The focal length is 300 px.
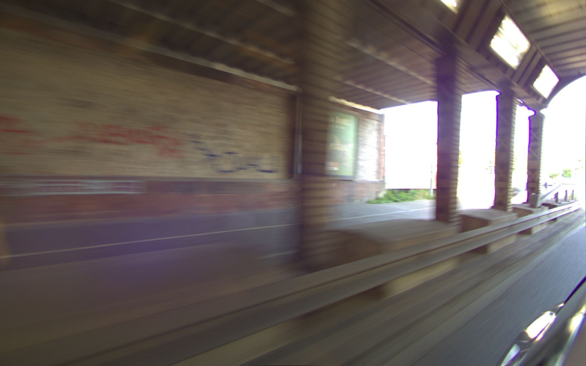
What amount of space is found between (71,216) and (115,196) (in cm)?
95

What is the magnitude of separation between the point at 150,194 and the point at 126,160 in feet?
3.26

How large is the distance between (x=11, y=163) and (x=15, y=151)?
9.7 inches

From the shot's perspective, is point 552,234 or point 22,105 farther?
point 552,234

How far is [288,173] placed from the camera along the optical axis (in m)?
11.0

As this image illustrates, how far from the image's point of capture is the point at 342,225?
7.81 metres

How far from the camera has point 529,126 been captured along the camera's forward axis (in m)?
9.98

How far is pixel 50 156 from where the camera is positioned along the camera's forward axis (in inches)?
261

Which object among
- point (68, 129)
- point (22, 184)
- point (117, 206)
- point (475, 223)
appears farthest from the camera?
point (117, 206)

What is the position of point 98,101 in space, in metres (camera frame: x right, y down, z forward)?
(-4.50, -1.78, 7.16)

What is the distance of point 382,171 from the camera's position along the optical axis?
587 inches

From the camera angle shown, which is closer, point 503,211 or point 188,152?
point 503,211

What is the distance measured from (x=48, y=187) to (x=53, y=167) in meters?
0.44

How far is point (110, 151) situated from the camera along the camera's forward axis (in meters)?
7.37

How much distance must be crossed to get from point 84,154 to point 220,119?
3.65m

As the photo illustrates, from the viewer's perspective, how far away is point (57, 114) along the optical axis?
21.9ft

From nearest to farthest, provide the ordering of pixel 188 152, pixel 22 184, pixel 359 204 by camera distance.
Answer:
1. pixel 22 184
2. pixel 188 152
3. pixel 359 204

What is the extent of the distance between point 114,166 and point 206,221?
260 centimetres

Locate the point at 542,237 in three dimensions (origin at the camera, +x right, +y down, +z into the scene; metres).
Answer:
(6.04, 1.32, 7.23)

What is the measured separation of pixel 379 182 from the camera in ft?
47.8

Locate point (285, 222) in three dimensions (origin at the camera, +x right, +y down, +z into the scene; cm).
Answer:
(-9, 107, 775)

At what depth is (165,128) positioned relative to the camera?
26.9 ft

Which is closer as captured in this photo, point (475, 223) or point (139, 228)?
point (475, 223)
